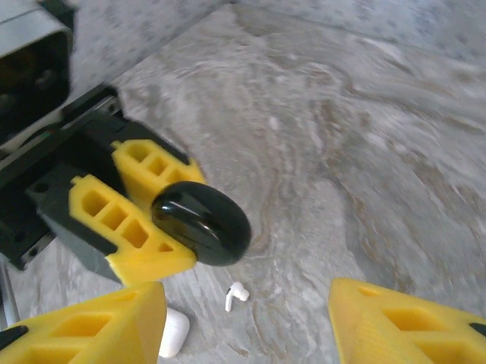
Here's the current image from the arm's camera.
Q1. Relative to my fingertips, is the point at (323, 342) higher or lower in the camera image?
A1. lower

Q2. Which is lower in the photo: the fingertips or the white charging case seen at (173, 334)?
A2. the white charging case seen at (173, 334)

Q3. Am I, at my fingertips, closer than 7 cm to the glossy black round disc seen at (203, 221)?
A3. yes

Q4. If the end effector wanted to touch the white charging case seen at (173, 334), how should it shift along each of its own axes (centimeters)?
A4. 7.6 left / 20.8 down / 14.0 forward

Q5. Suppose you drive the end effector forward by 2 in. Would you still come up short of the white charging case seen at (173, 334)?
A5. yes

